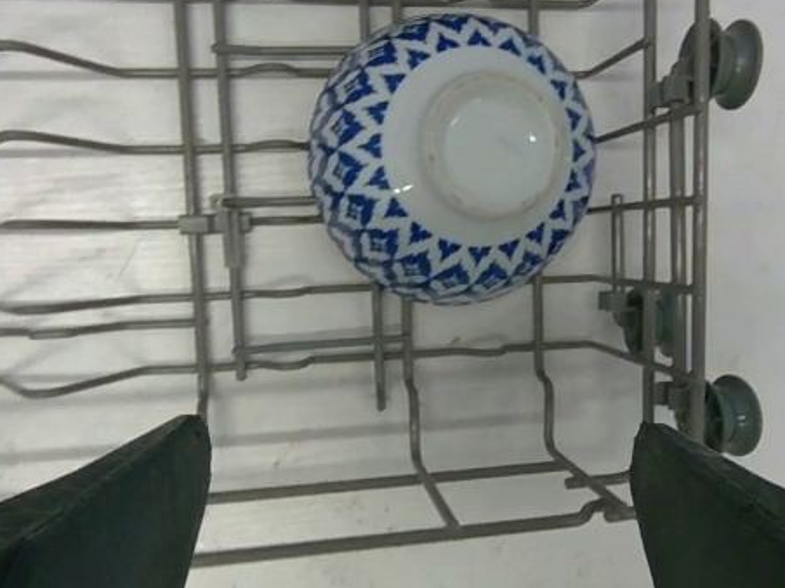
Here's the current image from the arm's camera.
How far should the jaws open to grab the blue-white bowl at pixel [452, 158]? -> Looks like 0.105 meters.
